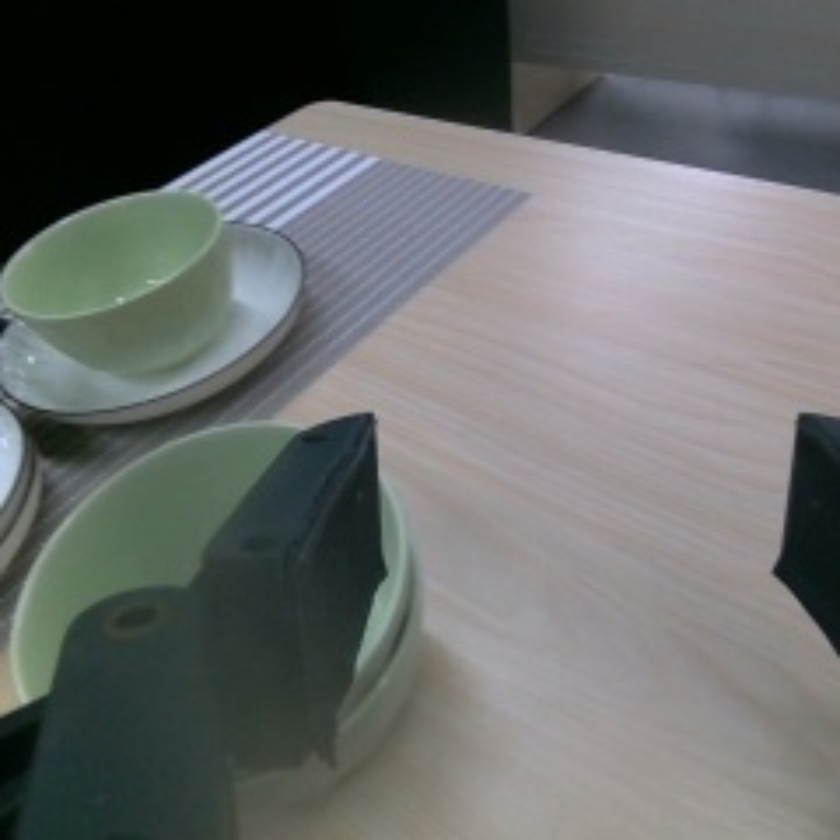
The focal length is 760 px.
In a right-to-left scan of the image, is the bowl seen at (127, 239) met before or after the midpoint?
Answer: After
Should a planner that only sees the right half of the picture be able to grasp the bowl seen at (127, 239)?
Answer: No
